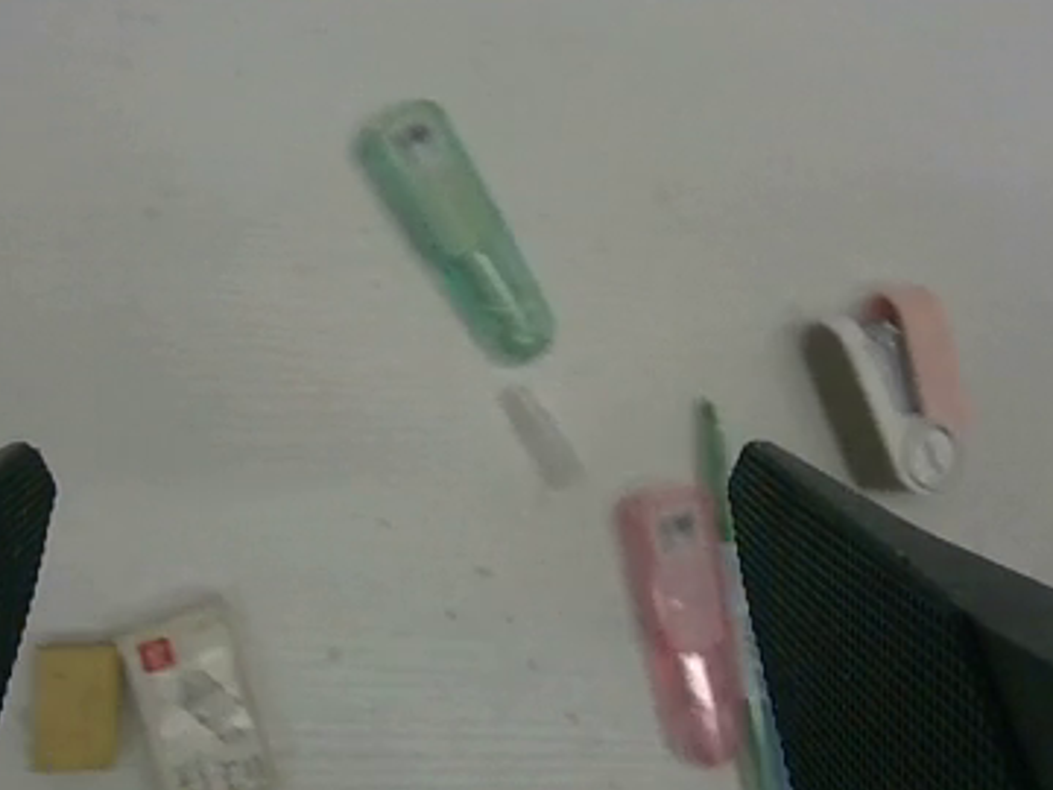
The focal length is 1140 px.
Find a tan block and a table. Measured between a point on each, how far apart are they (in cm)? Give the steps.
Tan block: at (74, 709), depth ≈ 30.0 cm
Table: at (387, 463), depth ≈ 34.0 cm
Offset in the image plane ≈ 10.1 cm
Depth offset = 34.0 − 30.0 = 4.0 cm
Total distance = √(offset in the image plane² + depth offset²) = √(10.1² + 4.0²) = 10.9 cm
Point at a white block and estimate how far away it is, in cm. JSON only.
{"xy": [194, 709], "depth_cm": 30.4}
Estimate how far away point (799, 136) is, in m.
0.385
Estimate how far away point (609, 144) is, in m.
0.368
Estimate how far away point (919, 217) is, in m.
0.393
